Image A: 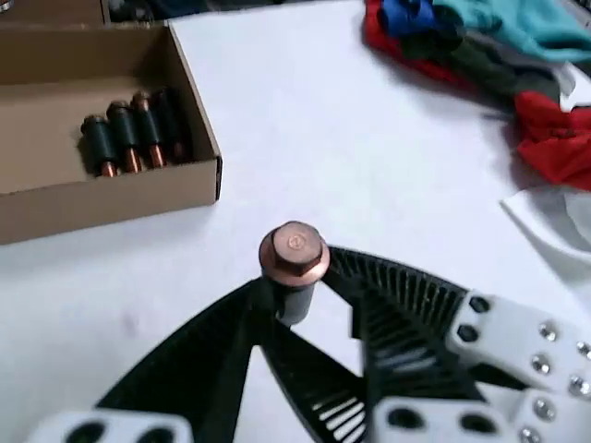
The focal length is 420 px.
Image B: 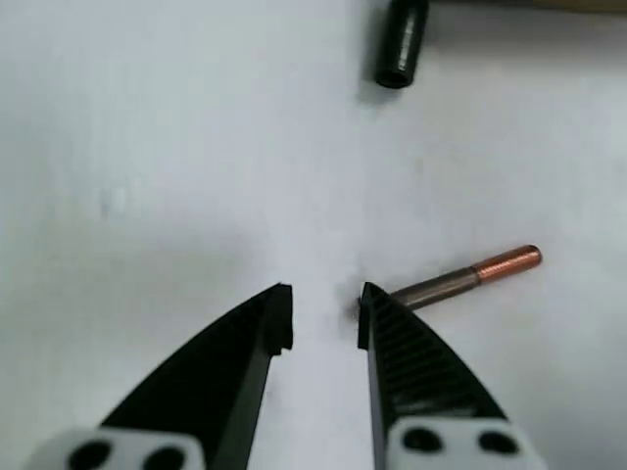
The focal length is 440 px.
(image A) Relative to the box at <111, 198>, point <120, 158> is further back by 5 cm.
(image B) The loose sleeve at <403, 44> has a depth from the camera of 18 cm.
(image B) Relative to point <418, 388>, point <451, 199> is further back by 10 cm.
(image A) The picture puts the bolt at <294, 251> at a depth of 12 cm.
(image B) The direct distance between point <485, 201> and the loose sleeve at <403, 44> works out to 7 cm.
